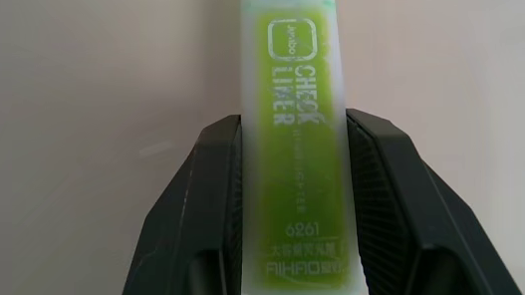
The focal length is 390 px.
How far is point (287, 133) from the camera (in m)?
0.083
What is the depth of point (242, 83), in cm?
8.9
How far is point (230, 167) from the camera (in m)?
0.068
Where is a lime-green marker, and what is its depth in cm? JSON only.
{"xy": [301, 264], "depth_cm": 7.8}
